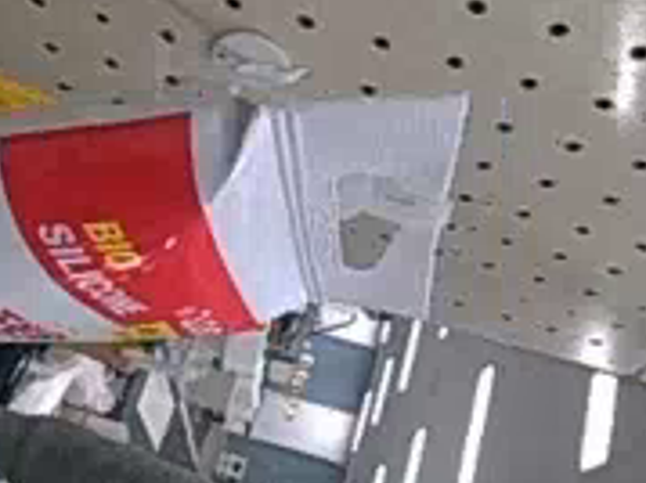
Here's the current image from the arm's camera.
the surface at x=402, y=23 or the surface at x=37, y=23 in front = The surface at x=402, y=23
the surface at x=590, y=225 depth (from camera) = 0.374 m
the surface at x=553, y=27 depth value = 0.279 m
